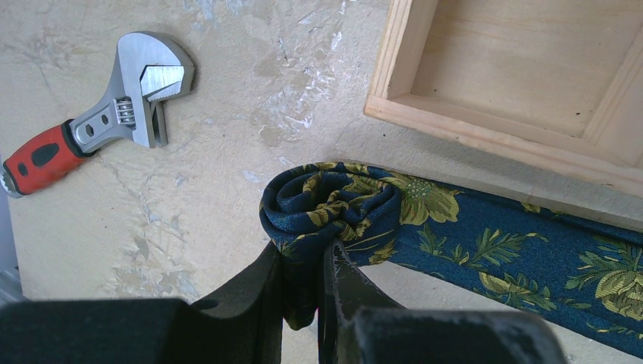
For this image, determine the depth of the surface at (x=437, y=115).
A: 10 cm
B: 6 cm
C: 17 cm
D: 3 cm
A

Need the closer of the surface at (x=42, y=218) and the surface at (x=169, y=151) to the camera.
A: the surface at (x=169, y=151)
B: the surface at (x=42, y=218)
A

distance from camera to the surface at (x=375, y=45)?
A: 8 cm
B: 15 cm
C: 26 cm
B

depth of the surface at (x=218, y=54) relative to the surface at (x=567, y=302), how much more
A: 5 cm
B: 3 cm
A

